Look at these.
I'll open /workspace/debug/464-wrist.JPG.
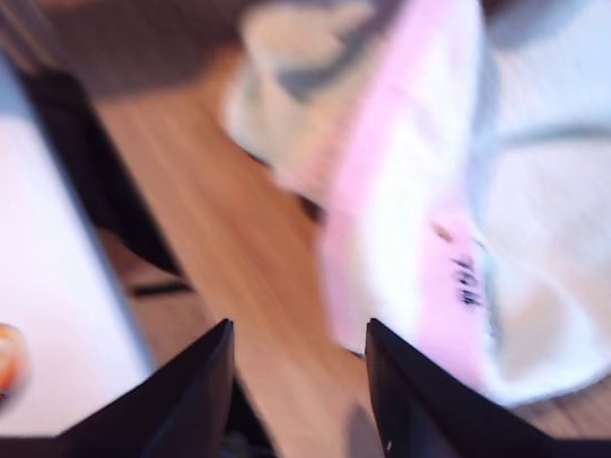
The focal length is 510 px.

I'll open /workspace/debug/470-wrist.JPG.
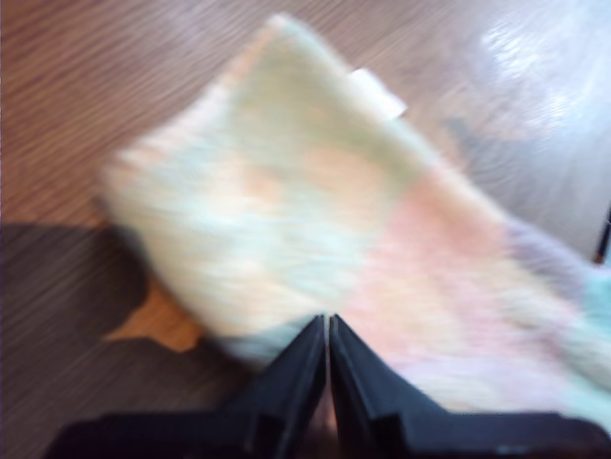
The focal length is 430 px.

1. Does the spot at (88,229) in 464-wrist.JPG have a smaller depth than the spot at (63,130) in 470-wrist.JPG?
no
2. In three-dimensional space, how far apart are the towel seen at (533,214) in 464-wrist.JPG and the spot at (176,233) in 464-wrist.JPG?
16.1 cm
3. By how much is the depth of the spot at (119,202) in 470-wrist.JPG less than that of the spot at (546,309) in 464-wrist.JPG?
6.8 cm
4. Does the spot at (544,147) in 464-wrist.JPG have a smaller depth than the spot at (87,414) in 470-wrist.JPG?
no
